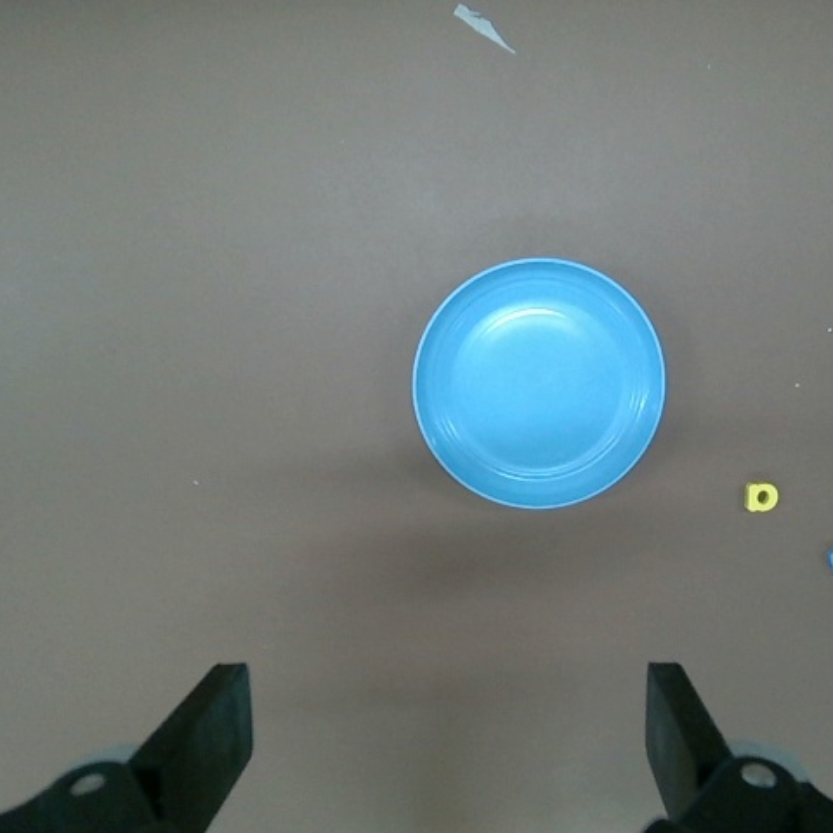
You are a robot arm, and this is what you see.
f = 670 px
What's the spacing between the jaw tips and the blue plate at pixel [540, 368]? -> 39.5 cm
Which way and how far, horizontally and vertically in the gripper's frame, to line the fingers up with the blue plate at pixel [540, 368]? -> right 4.8 cm, up 7.3 cm
